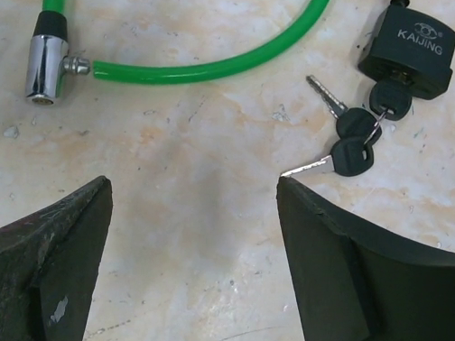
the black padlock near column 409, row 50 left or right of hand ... Right.
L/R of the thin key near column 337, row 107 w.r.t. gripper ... Right.
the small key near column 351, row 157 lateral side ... Right.
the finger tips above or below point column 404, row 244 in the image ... Above.
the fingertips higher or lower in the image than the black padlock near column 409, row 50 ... Lower.
